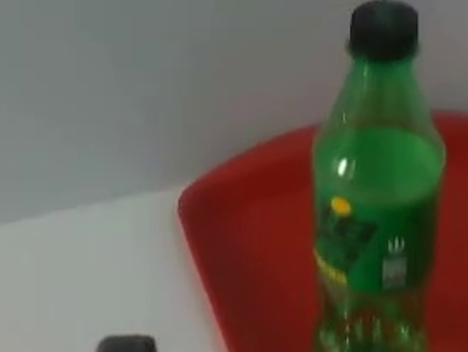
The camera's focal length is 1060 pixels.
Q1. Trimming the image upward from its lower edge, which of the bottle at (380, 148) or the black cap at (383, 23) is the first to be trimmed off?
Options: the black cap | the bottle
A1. the bottle

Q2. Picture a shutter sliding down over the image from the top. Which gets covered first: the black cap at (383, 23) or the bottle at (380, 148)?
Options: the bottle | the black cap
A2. the black cap

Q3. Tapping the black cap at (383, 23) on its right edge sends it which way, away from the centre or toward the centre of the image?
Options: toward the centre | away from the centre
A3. toward the centre

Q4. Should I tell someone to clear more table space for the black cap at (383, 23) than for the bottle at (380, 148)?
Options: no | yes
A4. no

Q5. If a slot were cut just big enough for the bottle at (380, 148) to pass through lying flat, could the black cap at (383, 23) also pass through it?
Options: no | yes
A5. yes

